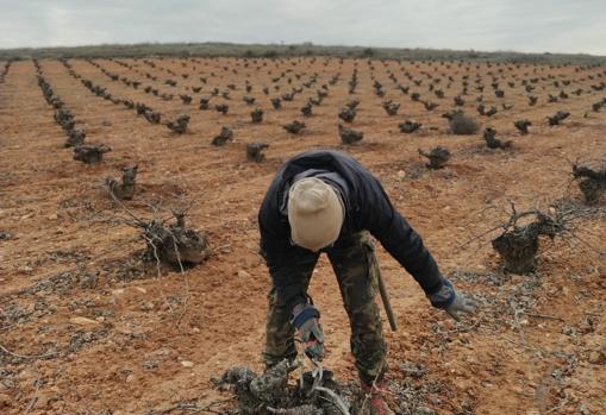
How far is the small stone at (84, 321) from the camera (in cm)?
399.4
